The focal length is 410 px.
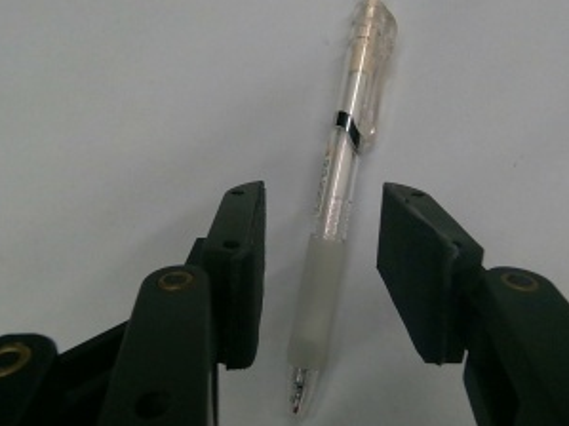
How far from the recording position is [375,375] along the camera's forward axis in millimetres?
129

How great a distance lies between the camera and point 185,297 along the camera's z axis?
0.07 metres

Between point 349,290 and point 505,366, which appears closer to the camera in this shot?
point 505,366

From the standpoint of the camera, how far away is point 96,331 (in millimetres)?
141

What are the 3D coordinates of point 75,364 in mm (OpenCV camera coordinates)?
(-32, 23, 63)

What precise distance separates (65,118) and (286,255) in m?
0.10

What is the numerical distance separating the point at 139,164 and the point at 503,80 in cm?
13.3

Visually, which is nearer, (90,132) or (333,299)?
(333,299)

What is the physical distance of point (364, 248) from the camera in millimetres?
137

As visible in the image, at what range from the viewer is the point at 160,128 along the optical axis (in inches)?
6.03

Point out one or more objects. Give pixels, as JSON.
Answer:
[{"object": "clear retractable pen", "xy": [339, 202]}]

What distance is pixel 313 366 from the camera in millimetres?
126

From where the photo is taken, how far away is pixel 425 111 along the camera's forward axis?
0.472ft

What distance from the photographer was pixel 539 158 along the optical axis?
0.14 m

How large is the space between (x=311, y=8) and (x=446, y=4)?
0.165 feet

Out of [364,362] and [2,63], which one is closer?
[364,362]

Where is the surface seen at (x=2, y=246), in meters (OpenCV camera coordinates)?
(-0.101, 0.012, 0.150)
